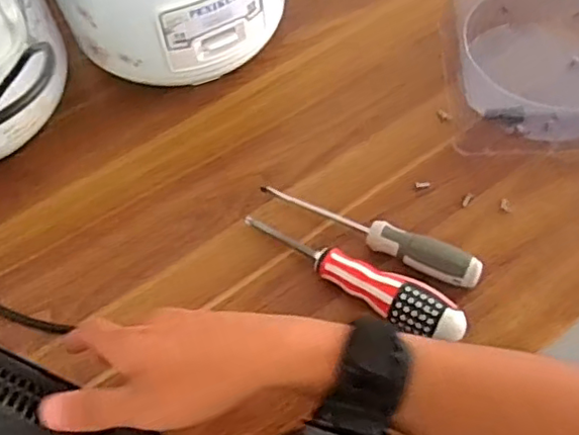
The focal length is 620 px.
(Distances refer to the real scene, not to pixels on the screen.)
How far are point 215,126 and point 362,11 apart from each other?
0.206 meters

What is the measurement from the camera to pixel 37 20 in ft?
1.649

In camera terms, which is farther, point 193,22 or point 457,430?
point 193,22

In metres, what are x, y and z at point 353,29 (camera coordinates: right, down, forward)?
(0.064, -0.189, 0.625)

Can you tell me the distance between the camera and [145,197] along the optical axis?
1.748 feet

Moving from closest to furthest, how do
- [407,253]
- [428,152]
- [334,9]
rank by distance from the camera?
[407,253]
[428,152]
[334,9]

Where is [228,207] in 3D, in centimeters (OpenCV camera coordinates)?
(-5.1, -0.8, 52.2)

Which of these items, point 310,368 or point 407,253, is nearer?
point 310,368

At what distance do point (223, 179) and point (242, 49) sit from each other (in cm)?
11.8

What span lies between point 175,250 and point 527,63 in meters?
0.377

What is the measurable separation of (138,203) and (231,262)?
0.325 feet

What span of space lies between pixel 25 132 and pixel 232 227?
199mm

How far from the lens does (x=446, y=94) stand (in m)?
0.569

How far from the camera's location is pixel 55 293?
0.490m

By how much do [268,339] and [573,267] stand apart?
0.285 metres

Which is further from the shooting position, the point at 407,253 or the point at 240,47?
the point at 240,47

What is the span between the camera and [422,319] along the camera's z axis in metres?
0.430

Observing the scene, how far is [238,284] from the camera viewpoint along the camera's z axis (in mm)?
495

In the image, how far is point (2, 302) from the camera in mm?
484

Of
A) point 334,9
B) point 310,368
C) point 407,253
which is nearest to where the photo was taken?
point 310,368

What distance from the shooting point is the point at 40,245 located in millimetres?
511

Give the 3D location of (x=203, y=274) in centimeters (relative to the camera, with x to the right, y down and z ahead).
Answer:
(-6.9, 4.6, 49.8)

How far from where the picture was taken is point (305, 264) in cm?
49.1
